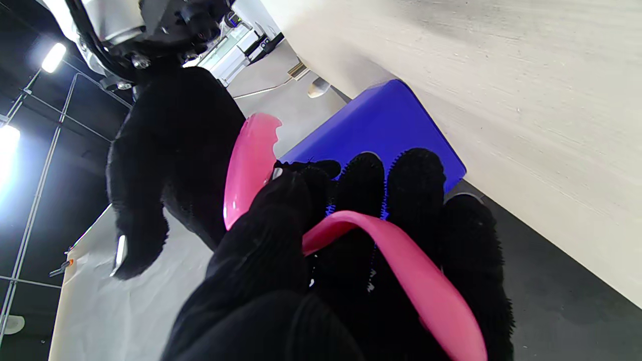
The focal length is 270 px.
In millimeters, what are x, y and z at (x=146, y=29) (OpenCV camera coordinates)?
(-95, -89, 154)

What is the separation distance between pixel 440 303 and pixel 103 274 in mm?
1151

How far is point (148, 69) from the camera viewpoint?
178mm

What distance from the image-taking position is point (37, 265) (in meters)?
2.288

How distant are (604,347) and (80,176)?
15.061 feet

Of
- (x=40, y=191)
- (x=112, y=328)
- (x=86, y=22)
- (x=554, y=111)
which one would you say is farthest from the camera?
(x=40, y=191)

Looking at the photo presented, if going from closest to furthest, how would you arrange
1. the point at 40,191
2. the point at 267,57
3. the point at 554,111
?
the point at 554,111
the point at 267,57
the point at 40,191

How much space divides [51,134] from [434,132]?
4.658 m

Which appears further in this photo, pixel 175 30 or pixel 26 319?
pixel 26 319

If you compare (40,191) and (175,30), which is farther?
(40,191)

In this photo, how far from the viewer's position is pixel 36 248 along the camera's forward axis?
237.9cm

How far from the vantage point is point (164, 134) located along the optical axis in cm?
16.1

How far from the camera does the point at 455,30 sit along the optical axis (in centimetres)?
22.8

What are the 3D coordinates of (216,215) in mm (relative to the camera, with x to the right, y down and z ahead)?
(-63, 18, 178)

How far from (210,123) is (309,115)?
2.190 ft

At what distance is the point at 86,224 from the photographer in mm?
3052

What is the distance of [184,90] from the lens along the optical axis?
0.578 ft

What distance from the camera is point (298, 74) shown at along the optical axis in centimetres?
90.9

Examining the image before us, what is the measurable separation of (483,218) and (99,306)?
108.4 centimetres

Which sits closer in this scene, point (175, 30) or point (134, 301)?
point (175, 30)

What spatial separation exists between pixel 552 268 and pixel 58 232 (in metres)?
3.672

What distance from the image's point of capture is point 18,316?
77.83 inches

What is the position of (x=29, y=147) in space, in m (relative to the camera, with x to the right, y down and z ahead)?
(-3.159, -0.449, 2.991)
